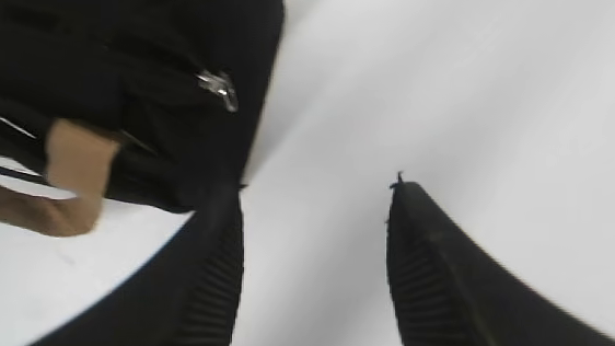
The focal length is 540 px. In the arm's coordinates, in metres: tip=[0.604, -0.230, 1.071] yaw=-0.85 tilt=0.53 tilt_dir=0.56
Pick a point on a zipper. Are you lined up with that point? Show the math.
Zipper: pixel (220, 88)
Spot straight below the gripper: (275, 186)
Gap right in the picture ≈ -0.036 m
Gap up in the picture ≈ 0.062 m
Picture right, in the arm's axes = (cos(yaw), sin(yaw)) = (cos(-0.85), sin(-0.85)) = (0.660, -0.751)
Picture up, in the arm's axes = (-sin(yaw), cos(yaw)) = (0.751, 0.660)
Move = gap right × picture right + gap up × picture up = -0.036 × (0.660, -0.751) + 0.062 × (0.751, 0.660) = (0.023, 0.068) m
New position = tip + move = (0.604, -0.230) + (0.023, 0.068) = (0.627, -0.162) m
Length of the move = √(0.023² + 0.068²) = 0.072 m
Lined up (within 0.02 m)? 0.072 ≥ 0.02, so no
